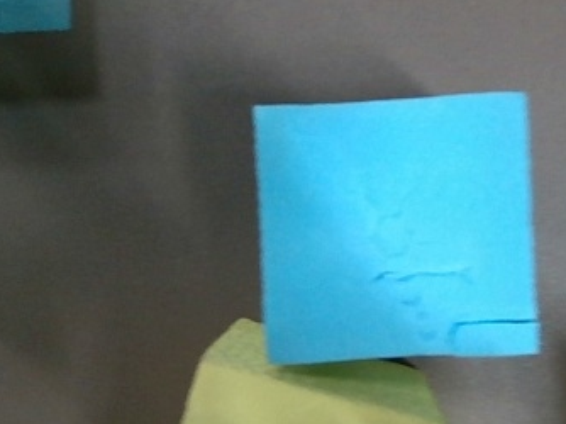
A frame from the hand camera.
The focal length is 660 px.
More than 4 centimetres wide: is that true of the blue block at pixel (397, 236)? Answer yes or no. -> yes
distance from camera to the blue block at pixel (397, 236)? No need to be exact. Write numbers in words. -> fifteen centimetres
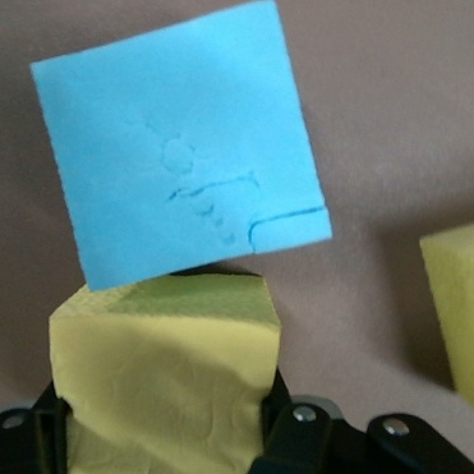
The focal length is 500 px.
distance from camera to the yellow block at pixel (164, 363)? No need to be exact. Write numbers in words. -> twelve centimetres
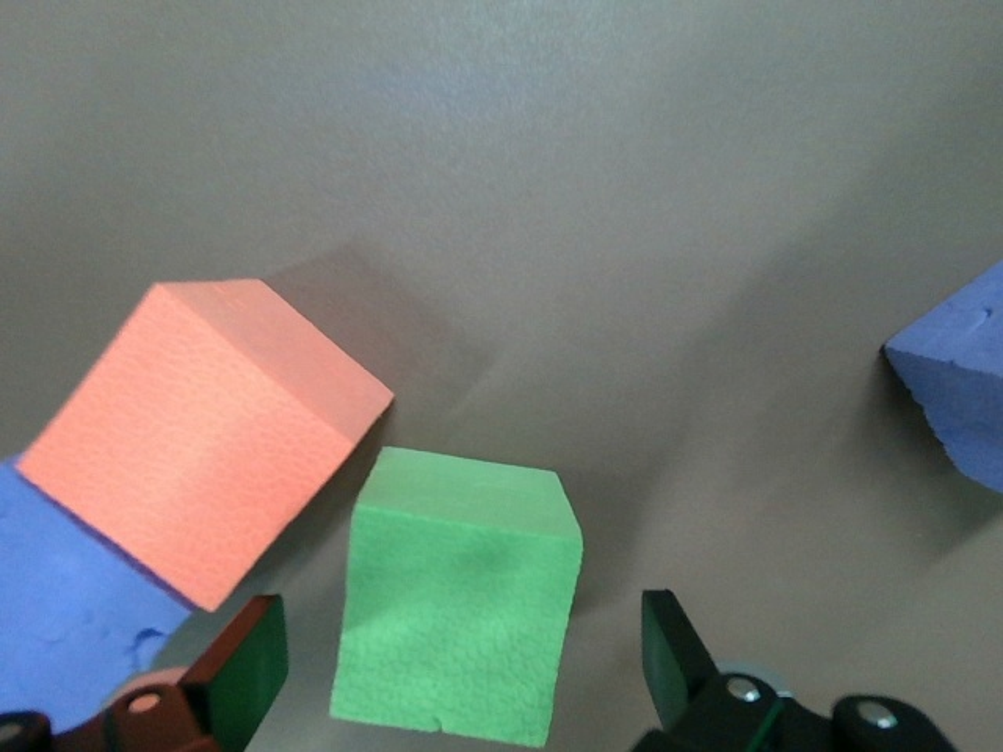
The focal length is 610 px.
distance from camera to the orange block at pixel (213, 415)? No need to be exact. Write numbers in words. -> fourteen centimetres
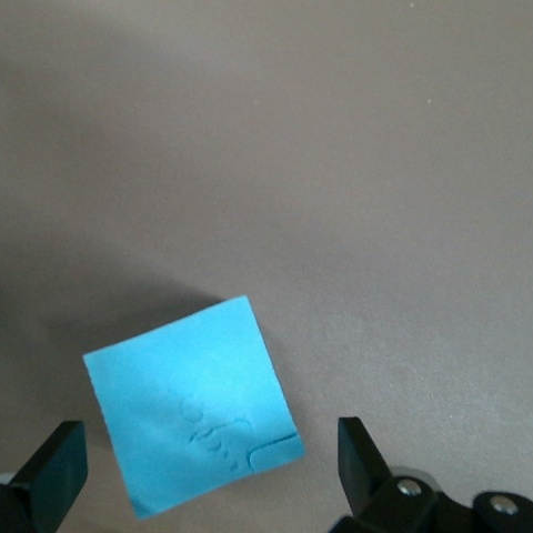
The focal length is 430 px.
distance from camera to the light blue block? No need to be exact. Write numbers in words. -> fifteen centimetres
